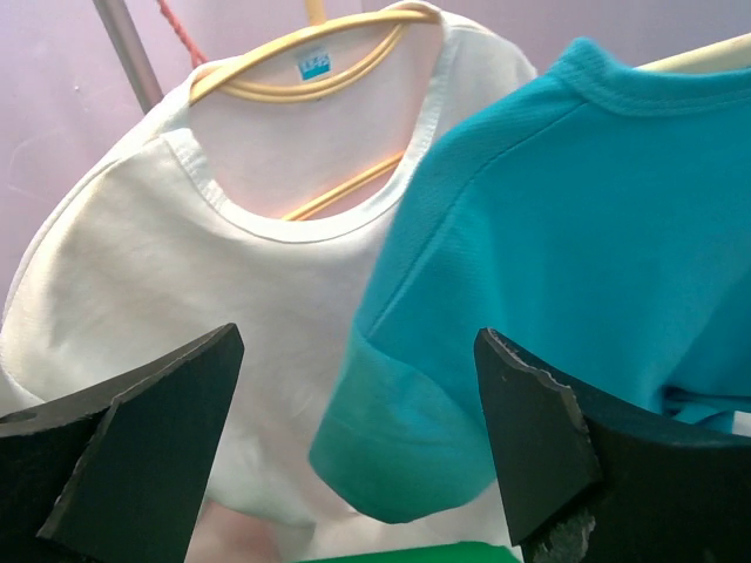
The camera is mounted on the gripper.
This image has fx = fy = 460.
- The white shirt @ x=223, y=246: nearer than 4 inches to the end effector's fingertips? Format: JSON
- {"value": false}
